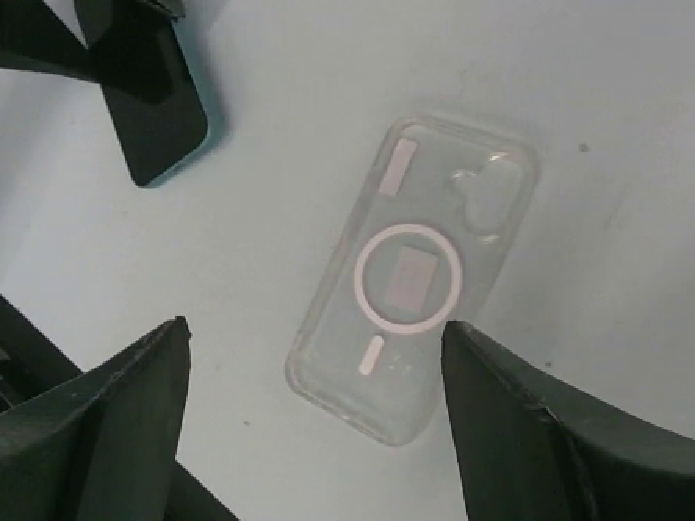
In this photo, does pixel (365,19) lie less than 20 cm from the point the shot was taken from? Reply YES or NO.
NO
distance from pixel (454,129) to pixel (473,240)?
Just about 5.7 cm.
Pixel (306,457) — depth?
It's roughly 30.8 cm from the lens.
